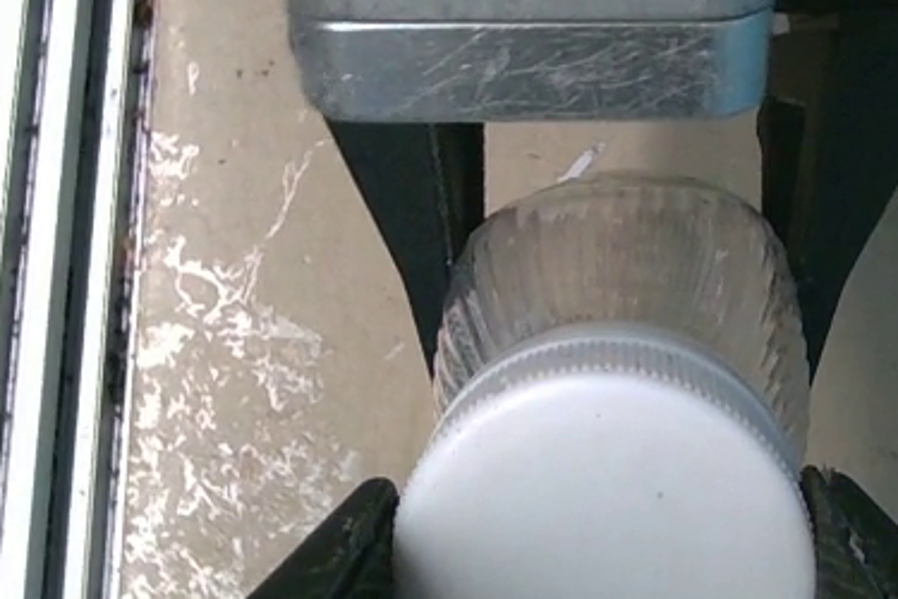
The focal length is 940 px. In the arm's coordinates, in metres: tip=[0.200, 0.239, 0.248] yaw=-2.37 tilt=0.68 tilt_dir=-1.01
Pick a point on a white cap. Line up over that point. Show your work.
White cap: pixel (604, 554)
Going straight down, the gripper lands at: (606, 522)
Error right in the picture: about -0.002 m
Error up in the picture: about -0.001 m
Picture right, in the arm's axes = (cos(yaw), sin(yaw)) = (cos(-2.37), sin(-2.37)) = (-0.717, -0.697)
Picture up, in the arm's axes = (-sin(yaw), cos(yaw)) = (0.697, -0.717)
Move = error right * picture right + error up * picture up = -0.002 * (-0.717, -0.697) + (-0.001) * (0.697, -0.717) = (0.001, 0.002) m
New position = tip + move = (0.200, 0.239) + (0.001, 0.002) = (0.201, 0.241) m
Length of the move = sqrt(0.001^2 + 0.002^2) = 0.002 m
Already lined up (within 0.02 m)? 0.002 < 0.02, so yes
